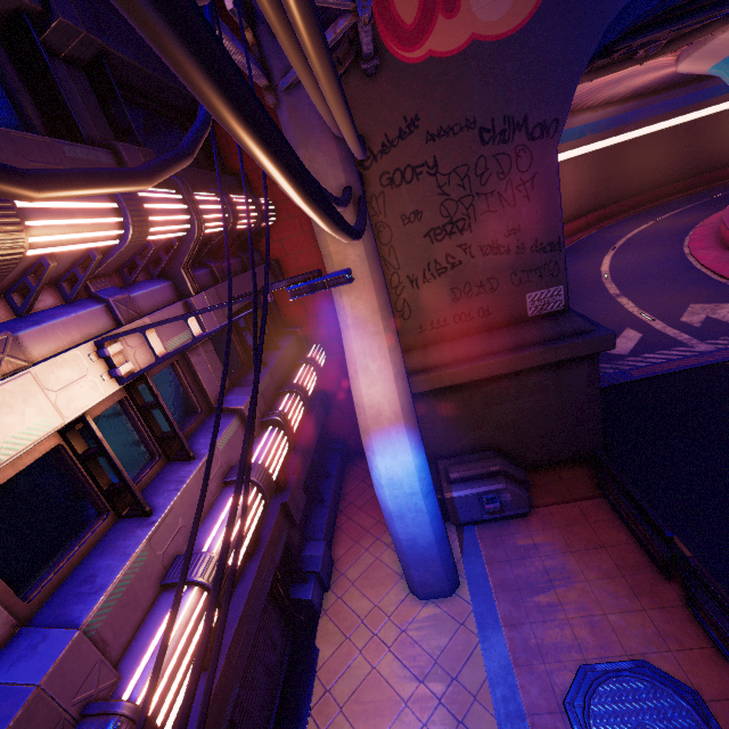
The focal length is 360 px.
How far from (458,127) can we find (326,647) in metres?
11.7

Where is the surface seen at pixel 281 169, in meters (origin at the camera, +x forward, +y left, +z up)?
(1.76, 0.40, 0.95)

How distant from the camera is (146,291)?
590cm

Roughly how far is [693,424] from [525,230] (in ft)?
26.8

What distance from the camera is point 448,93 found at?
25.6 feet

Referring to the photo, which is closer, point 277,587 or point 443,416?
point 277,587

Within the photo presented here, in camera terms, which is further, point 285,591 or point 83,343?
point 285,591

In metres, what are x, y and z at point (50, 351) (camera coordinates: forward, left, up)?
(4.15, 3.57, 0.15)

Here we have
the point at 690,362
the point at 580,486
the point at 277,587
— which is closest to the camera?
the point at 277,587

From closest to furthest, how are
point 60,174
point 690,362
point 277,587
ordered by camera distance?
1. point 60,174
2. point 277,587
3. point 690,362

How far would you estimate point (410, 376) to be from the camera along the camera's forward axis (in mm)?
9781

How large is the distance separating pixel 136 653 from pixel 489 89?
35.8 ft

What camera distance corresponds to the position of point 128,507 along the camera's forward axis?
4848 mm

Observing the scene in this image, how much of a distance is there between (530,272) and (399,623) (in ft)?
28.6

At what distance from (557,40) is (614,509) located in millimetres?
10458

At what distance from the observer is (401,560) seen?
26.5 ft

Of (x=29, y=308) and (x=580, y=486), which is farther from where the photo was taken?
(x=580, y=486)

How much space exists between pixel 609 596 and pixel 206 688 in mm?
8539

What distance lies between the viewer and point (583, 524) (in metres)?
8.85

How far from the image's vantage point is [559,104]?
7750 mm

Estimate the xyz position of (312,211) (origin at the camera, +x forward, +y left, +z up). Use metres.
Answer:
(2.38, 0.34, 1.00)

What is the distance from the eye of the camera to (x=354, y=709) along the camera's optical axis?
6.80m

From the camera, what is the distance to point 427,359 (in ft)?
32.5
